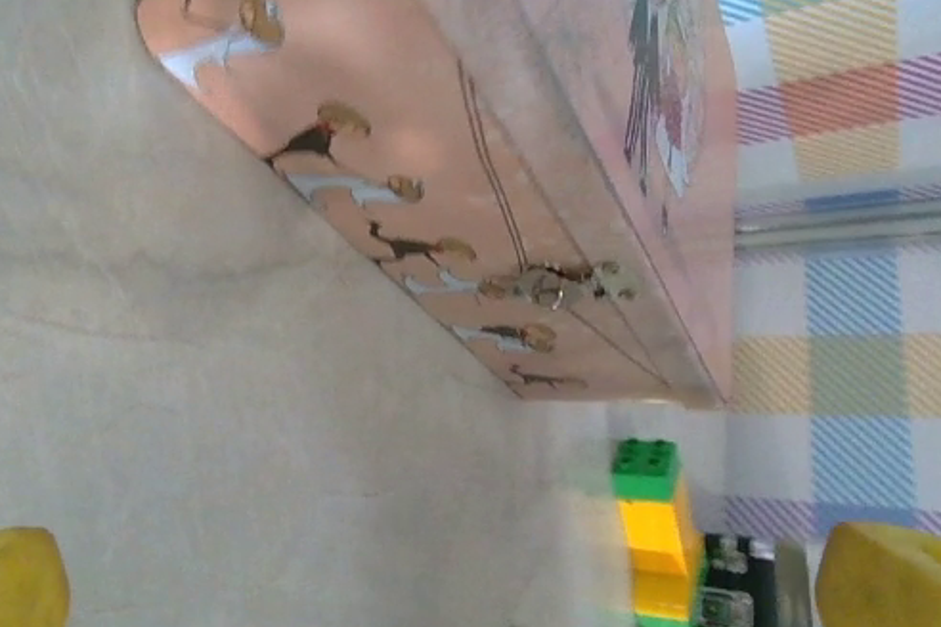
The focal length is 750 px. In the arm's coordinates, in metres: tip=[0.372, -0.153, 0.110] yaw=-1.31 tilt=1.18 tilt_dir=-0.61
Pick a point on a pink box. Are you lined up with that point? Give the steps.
Pink box: pixel (463, 109)
Where the gripper would land if lowered straight down: (1, 523)
Error right in the image ~ 0.053 m
Error up in the image ~ 0.084 m
Image right, in the arm's axes = (cos(yaw), sin(yaw)) = (cos(-1.31), sin(-1.31)) = (0.258, -0.966)
Image up, in the arm's axes = (-sin(yaw), cos(yaw)) = (0.966, 0.258)
Move = error right * image right + error up * image up = 0.053 * (0.258, -0.966) + 0.084 * (0.966, 0.258) = (0.095, -0.030) m
Target = tip + move = (0.372, -0.153) + (0.095, -0.030) = (0.467, -0.183) m
Distance to move = sqrt(0.095**2 + (-0.030)**2) = 0.100 m
Lined up (within 0.02 m)? 0.100 >= 0.02, so no
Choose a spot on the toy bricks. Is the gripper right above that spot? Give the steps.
Toy bricks: pixel (664, 557)
Where the gripper would land if lowered straight down: (1, 523)
Error right in the image ~ 0.392 m
Error up in the image ~ -0.063 m
Image right, in the arm's axes = (cos(yaw), sin(yaw)) = (cos(-1.31), sin(-1.31)) = (0.258, -0.966)
Image up, in the arm's axes = (-sin(yaw), cos(yaw)) = (0.966, 0.258)
Move = error right * image right + error up * image up = 0.392 * (0.258, -0.966) + (-0.063) * (0.966, 0.258) = (0.040, -0.395) m
Target = tip + move = (0.372, -0.153) + (0.040, -0.395) = (0.412, -0.548) m
Distance to move = sqrt(0.040**2 + (-0.395)**2) = 0.397 m
Lined up (within 0.02 m)? 0.397 >= 0.02, so no
